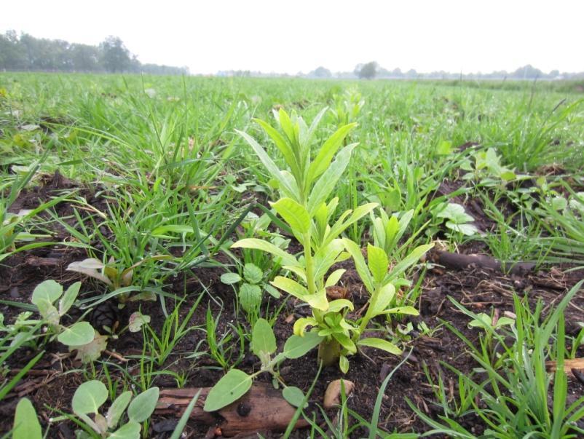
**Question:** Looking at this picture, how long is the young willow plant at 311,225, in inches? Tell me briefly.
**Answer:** In real life, the young willow plant at 311,225 is about 9.1 inches long.

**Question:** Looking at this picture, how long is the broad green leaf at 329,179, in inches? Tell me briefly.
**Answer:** In real life, the broad green leaf at 329,179 is about 3.0 inches long.

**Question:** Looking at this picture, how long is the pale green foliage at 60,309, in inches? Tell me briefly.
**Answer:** In real life, the pale green foliage at 60,309 is about 2.9 inches long.

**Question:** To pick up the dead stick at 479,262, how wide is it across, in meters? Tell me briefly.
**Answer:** Measured across, the dead stick at 479,262 comes to 0.018 meters.

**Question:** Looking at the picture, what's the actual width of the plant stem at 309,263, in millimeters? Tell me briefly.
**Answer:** To fit around the plant stem at 309,263, the fingers should spread 6 millimeters.

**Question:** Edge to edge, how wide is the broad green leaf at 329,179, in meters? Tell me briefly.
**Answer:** To fit around the broad green leaf at 329,179, the fingers should spread 0.015 meters.

